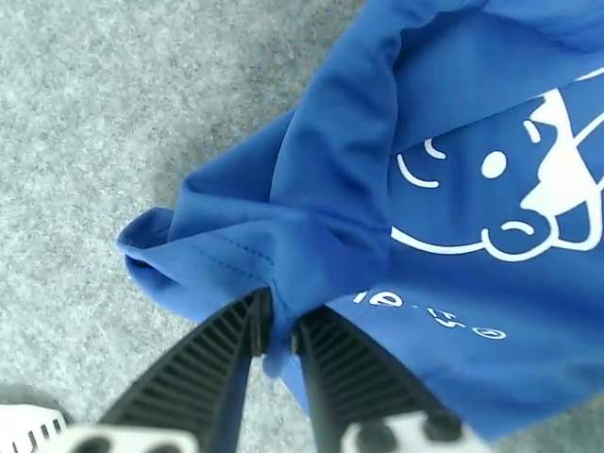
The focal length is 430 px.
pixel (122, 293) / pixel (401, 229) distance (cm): 14
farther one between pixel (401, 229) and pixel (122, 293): pixel (122, 293)
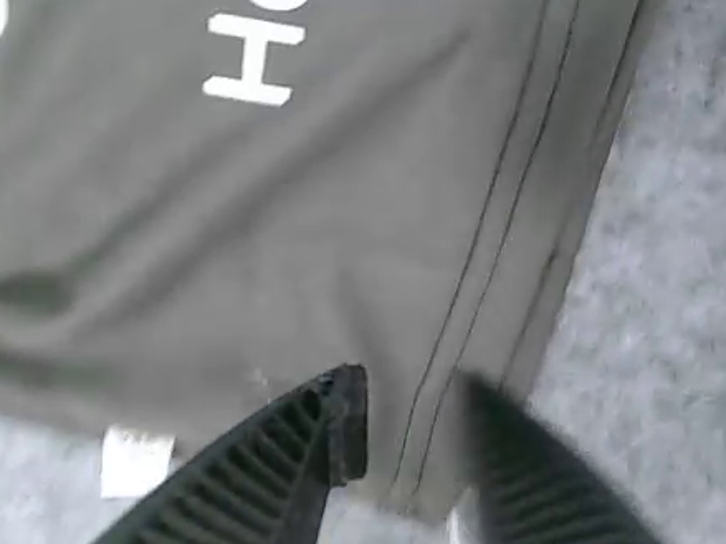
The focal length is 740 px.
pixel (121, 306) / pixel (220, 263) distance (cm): 3
